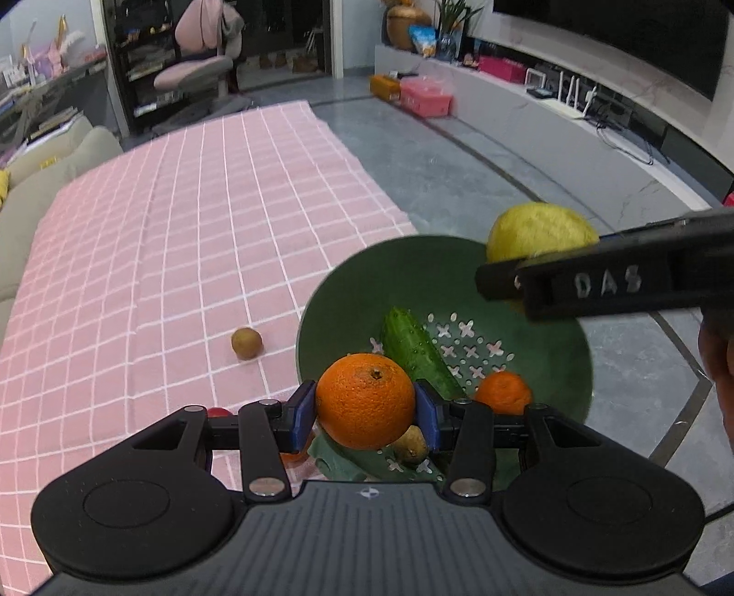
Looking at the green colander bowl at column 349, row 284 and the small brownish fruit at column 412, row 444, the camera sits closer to the small brownish fruit.
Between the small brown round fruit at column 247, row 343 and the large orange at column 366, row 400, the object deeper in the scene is the small brown round fruit.
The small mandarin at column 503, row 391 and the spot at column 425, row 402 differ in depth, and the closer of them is the spot at column 425, row 402.
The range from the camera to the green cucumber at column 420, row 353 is 24.4 centimetres.
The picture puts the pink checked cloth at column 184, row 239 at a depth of 39.4 centimetres.
